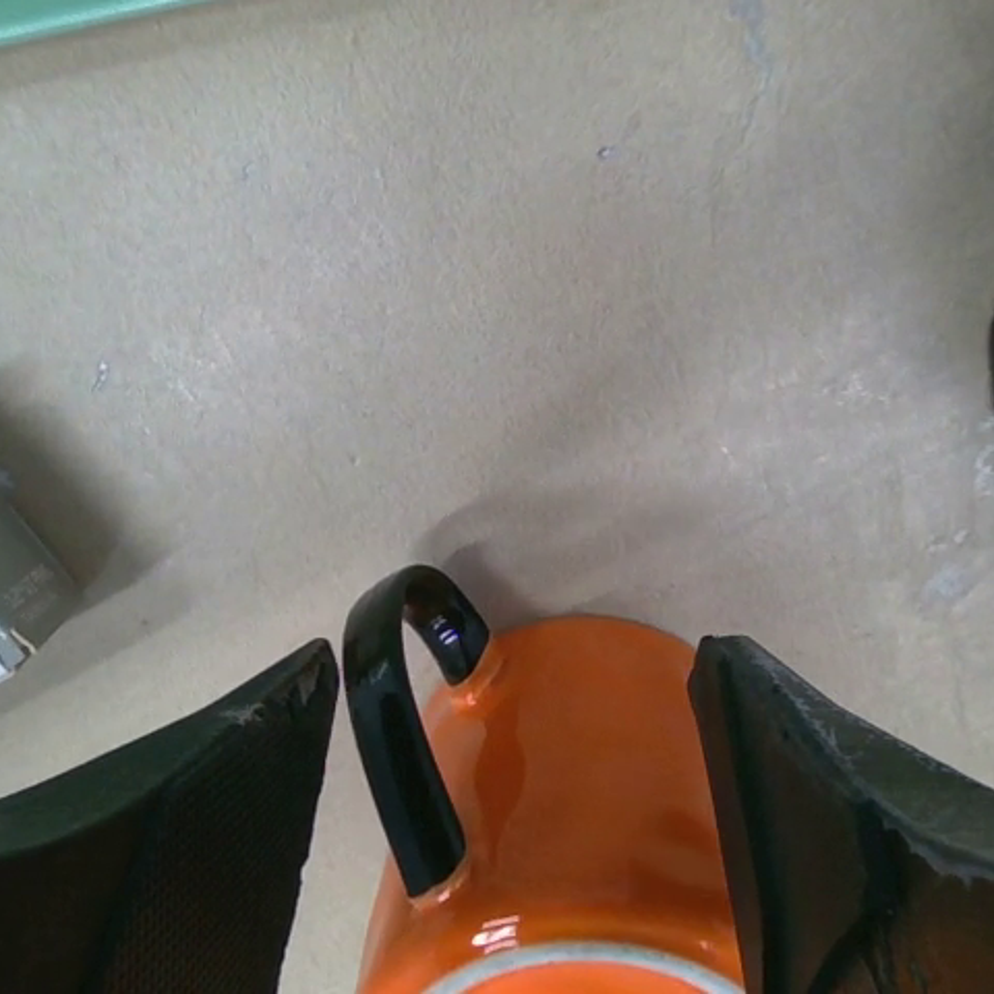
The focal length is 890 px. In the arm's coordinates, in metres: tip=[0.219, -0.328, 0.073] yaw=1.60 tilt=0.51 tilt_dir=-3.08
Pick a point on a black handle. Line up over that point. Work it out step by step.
Black handle: at (435, 595)
Where the gripper would land: (550, 533)
Offset right in the image ≈ -0.024 m
Offset up in the image ≈ -0.008 m
Image right, in the arm's axes = (cos(yaw), sin(yaw)) = (cos(1.60), sin(1.60)) = (-0.029, 1.000)
Image up, in the arm's axes = (-sin(yaw), cos(yaw)) = (-1.000, -0.029)
Move = offset right × image right + offset up × image up = -0.024 × (-0.029, 1.000) + (-0.008) × (-1.000, -0.029) = (0.009, -0.024) m
New position = tip + move = (0.219, -0.328) + (0.009, -0.024) = (0.228, -0.352) m
Length of the move = √(0.009² + (-0.024)²) = 0.026 m
Lined up already (within 0.02 m)? 0.026 ≥ 0.02, so no
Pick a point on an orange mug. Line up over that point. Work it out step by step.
Orange mug: at (551, 891)
Where the gripper would land: (550, 533)
Offset right in the image ≈ 0.003 m
Offset up in the image ≈ -0.032 m
Image right, in the arm's axes = (cos(yaw), sin(yaw)) = (cos(1.60), sin(1.60)) = (-0.029, 1.000)
Image up, in the arm's axes = (-sin(yaw), cos(yaw)) = (-1.000, -0.029)
Move = offset right × image right + offset up × image up = 0.003 × (-0.029, 1.000) + (-0.032) × (-1.000, -0.029) = (0.032, 0.004) m
New position = tip + move = (0.219, -0.328) + (0.032, 0.004) = (0.251, -0.324) m
Length of the move = √(0.032² + 0.004²) = 0.032 m
Lined up already (within 0.02 m)? 0.032 ≥ 0.02, so no
